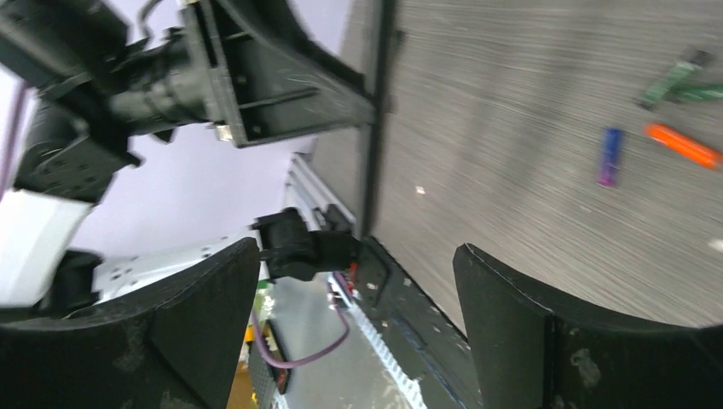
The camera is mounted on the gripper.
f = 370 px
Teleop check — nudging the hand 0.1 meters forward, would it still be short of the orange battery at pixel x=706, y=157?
No.
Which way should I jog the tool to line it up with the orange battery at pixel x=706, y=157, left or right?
right
